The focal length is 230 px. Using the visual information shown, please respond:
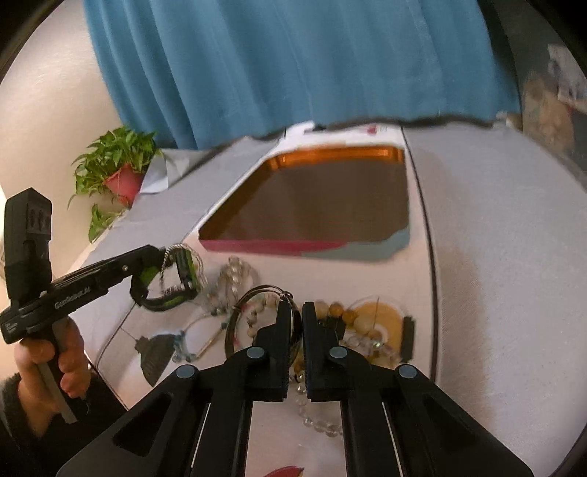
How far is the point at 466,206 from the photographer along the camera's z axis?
0.189 m

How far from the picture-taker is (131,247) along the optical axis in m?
0.376

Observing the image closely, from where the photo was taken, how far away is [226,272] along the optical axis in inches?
8.55

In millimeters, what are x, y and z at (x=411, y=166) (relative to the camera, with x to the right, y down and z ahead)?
(168, -117, 279)

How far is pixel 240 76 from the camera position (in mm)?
462

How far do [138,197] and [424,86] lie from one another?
895mm

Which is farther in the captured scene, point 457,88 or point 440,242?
point 457,88

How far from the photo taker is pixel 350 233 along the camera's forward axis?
0.696 ft

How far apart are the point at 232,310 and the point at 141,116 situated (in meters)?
0.862

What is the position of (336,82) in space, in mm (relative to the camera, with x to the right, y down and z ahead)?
(96, -375, 405)

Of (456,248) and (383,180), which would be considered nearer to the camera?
(456,248)

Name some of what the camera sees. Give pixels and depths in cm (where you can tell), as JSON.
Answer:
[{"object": "potted plant", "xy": [117, 168]}, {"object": "cord", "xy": [179, 350]}, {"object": "thin metal bangle", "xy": [235, 319]}, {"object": "blue curtain", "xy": [294, 65], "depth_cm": 44.9}, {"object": "brown tray", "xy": [256, 245], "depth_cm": 22.1}]

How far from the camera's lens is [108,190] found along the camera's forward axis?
62.2 cm

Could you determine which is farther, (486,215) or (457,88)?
(457,88)

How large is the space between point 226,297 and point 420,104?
19.64 inches

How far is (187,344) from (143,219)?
44.6cm

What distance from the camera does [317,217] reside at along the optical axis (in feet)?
0.819

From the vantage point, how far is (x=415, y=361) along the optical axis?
0.110m
